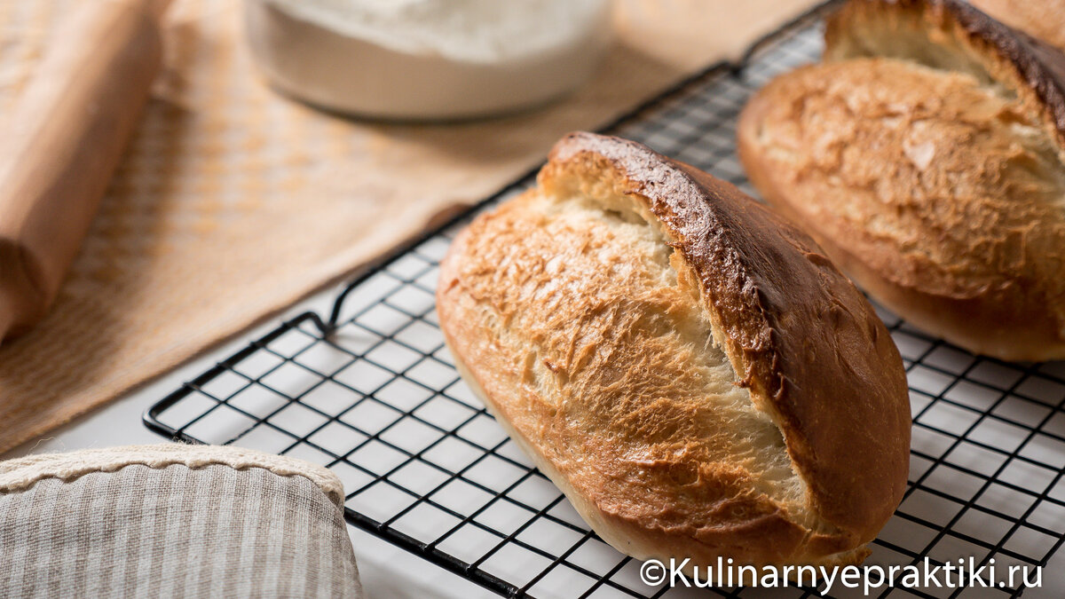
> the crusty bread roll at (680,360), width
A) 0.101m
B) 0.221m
A
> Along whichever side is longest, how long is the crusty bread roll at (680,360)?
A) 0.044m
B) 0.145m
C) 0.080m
B
